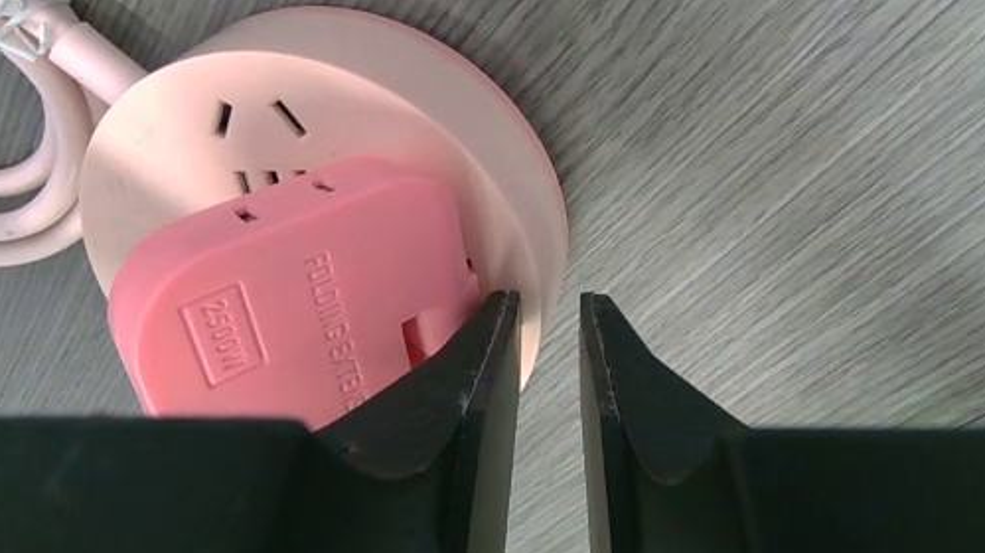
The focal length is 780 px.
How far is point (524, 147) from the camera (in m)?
0.154
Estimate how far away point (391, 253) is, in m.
0.128
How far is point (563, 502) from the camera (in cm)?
24.0
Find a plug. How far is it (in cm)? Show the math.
Pixel: (291, 297)
Edge pixels: (126, 367), (462, 245)
Apparent span = sqrt((462 - 126)^2 + (367 - 245)^2) = 357 px
True span ≈ 5.5 cm
Distance from the camera = focal length * true span / apparent span = 780 * 5.5 / 357 = 12.0 cm
